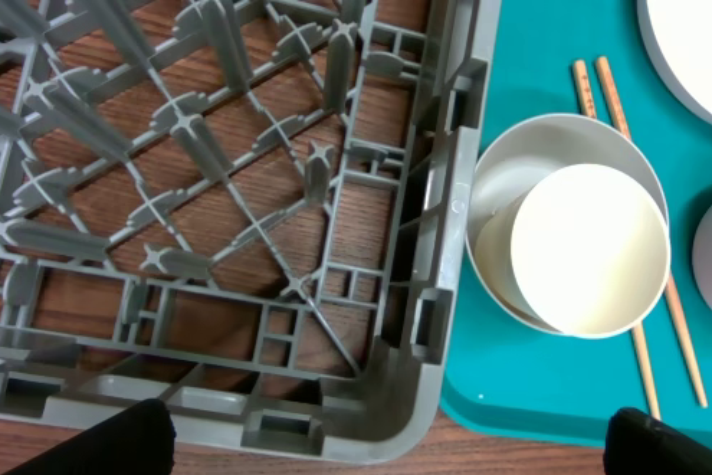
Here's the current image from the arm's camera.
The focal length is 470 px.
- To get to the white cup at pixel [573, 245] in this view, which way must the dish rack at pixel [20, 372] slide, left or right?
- Right
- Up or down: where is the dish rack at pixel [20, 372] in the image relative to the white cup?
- Down
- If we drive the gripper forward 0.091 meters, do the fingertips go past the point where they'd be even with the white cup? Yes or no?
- No
